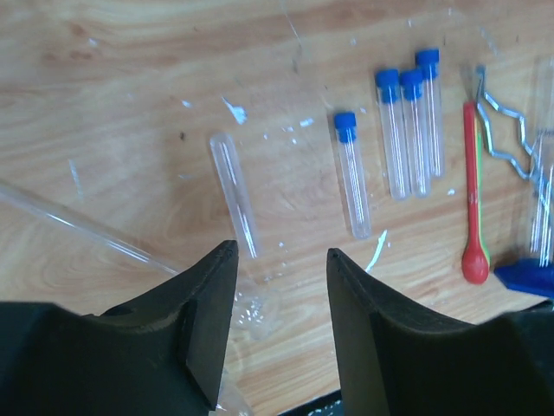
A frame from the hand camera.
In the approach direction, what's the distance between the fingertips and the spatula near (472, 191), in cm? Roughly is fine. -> 9 cm
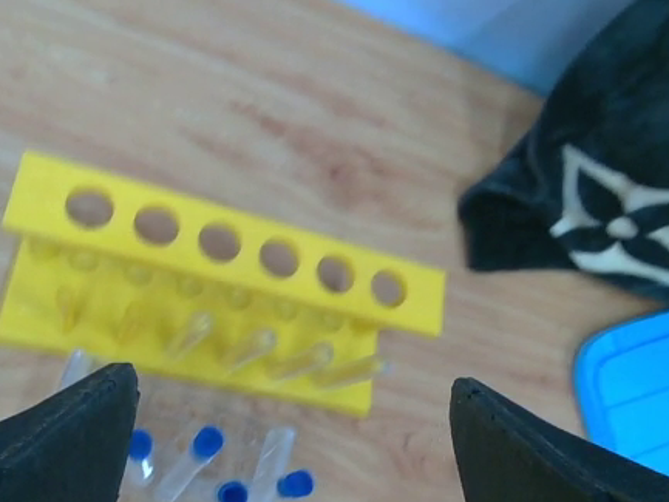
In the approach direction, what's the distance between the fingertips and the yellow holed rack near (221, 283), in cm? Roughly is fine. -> 12 cm
